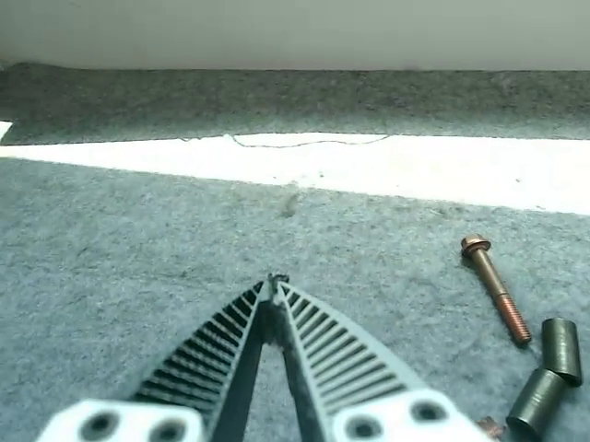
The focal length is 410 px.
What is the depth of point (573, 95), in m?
0.41
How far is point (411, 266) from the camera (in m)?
0.29
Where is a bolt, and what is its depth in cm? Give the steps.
Position in the image: (476, 246)
Edges: (468, 235), (530, 338)
Apparent span = √((530 - 468)² + (338 - 235)²) = 120 px
Real span ≈ 7.4 cm
Distance = focal length · real span / apparent span = 410 · 7.4 / 120 = 25.3 cm
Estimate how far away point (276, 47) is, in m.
0.47
